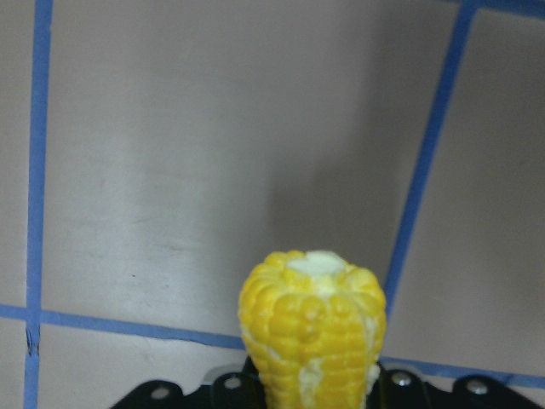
- the depth at point 93,106 in cm?
- Close to 23.7 centimeters.
- Compute the depth of point 391,166 in camera coordinates. (in cm)
- About 24.7 centimeters from the camera.
- From where the camera sits, does point 340,72 lie nearer than point 266,361? True or false?
- false
- What's the z-distance of point 34,165 from the camera in cm?
- I'd say 24.4 centimeters.
